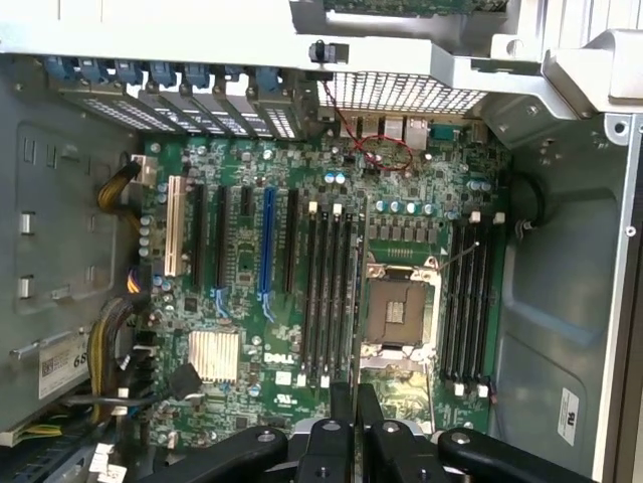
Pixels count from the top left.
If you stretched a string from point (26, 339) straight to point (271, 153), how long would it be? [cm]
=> around 22.3 centimeters
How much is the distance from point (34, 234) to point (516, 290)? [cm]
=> around 35.1 centimeters
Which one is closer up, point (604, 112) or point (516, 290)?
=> point (604, 112)
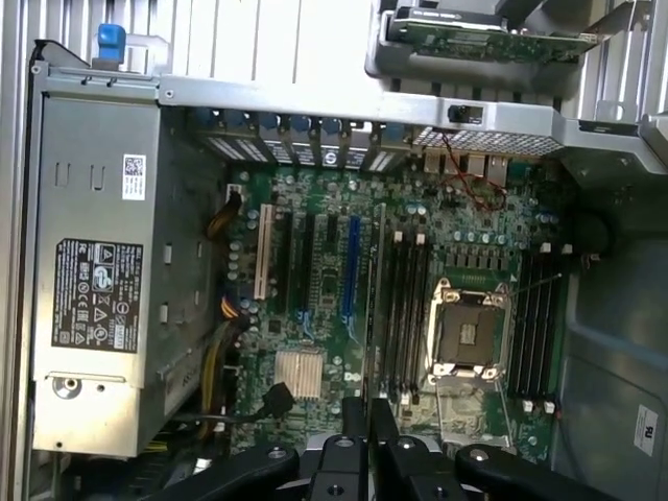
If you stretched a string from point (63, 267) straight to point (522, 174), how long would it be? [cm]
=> around 37.3 centimeters
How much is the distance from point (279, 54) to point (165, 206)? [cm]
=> around 22.3 centimeters
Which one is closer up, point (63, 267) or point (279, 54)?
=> point (63, 267)
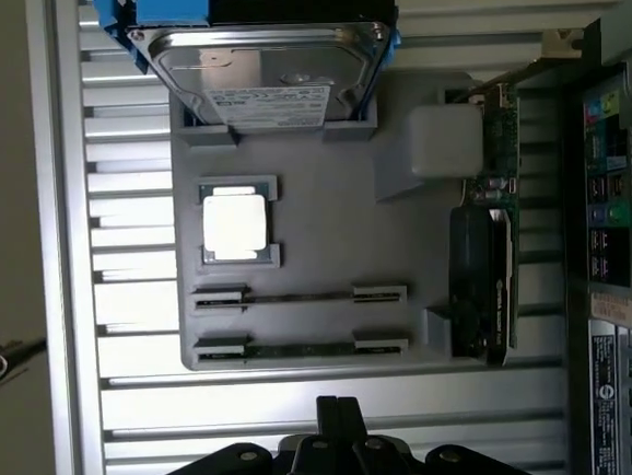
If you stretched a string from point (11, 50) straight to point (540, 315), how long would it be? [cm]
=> around 143.8 centimeters
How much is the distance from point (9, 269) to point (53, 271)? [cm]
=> around 110.0 centimeters
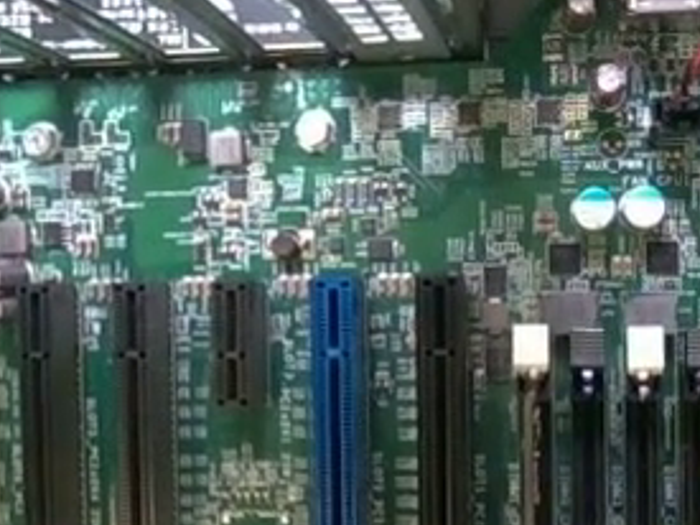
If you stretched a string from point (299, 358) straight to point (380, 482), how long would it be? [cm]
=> around 3.0 centimeters
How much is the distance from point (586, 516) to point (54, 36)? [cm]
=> around 13.5 centimeters
